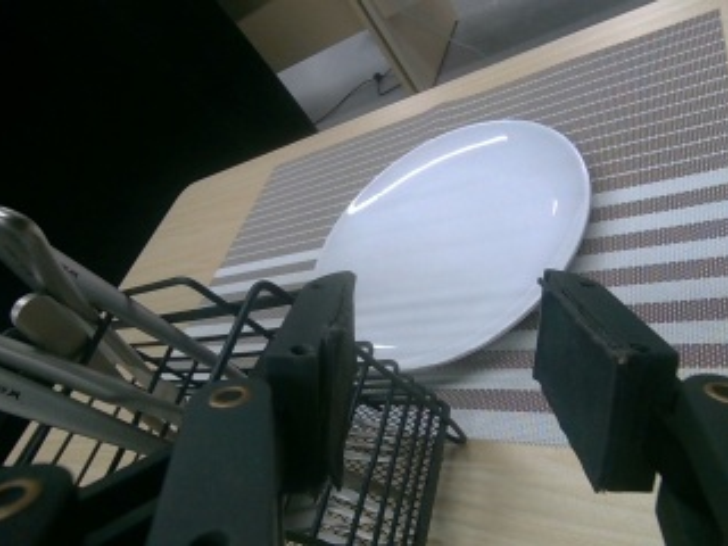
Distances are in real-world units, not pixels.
Prompt: How far is the spot at x=83, y=453 located from the spot at x=114, y=62? No need to be exact.
Response: 130 centimetres.

Prompt: Depth reading at the spot at x=114, y=62? No need to be exact.
Response: 143 centimetres.

Prompt: How far away does the spot at x=226, y=51 sit from the point where this was shot? No need to be exact.
Response: 148 centimetres.

